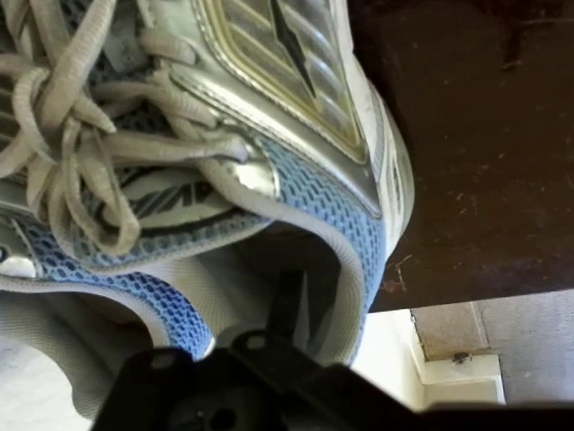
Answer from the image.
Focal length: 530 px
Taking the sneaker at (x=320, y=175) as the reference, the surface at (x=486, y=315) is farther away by 126.6cm.
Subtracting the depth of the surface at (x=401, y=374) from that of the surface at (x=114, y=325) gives -103.5cm.
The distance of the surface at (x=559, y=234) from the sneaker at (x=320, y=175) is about 16.4cm.
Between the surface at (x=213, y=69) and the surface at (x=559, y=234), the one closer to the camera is the surface at (x=213, y=69).
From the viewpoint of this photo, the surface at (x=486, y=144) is 23.0cm away.
